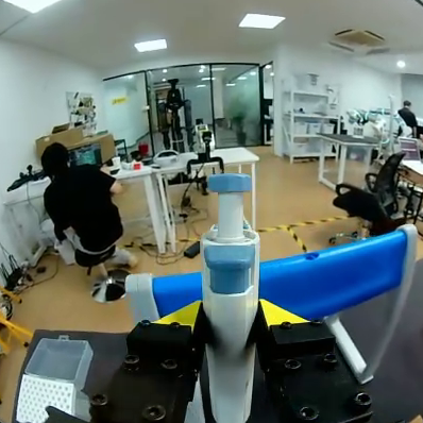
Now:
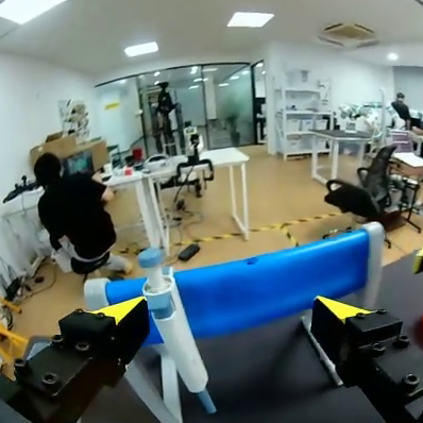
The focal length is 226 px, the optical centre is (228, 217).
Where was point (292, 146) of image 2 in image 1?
[299, 148]
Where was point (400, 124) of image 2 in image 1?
[407, 132]
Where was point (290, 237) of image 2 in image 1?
[297, 239]
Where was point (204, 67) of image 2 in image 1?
[213, 66]
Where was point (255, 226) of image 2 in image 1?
[261, 227]
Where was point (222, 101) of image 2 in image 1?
[229, 101]
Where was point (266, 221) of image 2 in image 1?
[272, 222]
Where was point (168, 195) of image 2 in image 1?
[175, 191]
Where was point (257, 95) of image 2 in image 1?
[265, 96]
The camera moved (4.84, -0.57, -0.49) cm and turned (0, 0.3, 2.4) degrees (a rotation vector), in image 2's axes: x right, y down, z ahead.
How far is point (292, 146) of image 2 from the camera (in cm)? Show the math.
In image 1: (299, 148)
Lens distortion: too large to triangulate
Depth by eye ≈ 420.6 cm
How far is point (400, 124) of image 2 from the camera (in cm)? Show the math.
In image 1: (407, 132)
Lens distortion: too large to triangulate
Depth by eye ≈ 216.5 cm
